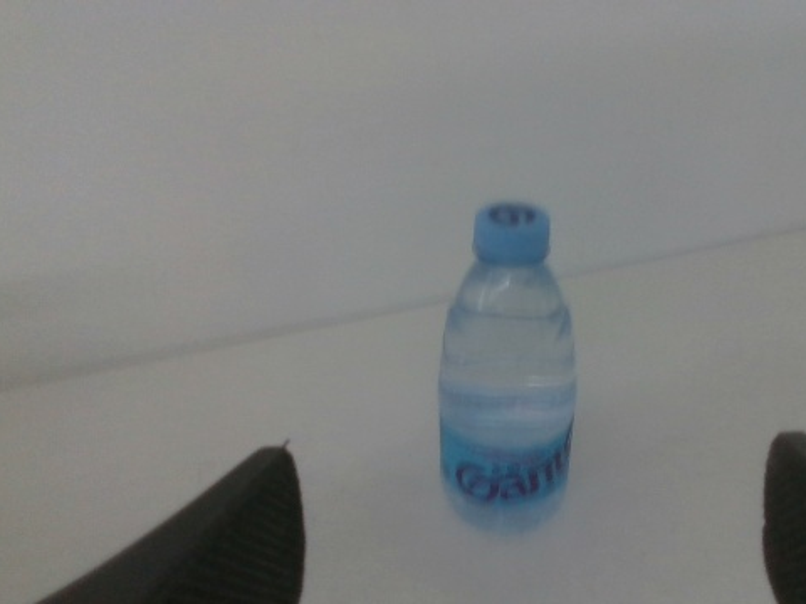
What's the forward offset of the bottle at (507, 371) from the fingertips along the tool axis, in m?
0.198
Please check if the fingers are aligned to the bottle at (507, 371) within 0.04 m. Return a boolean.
False
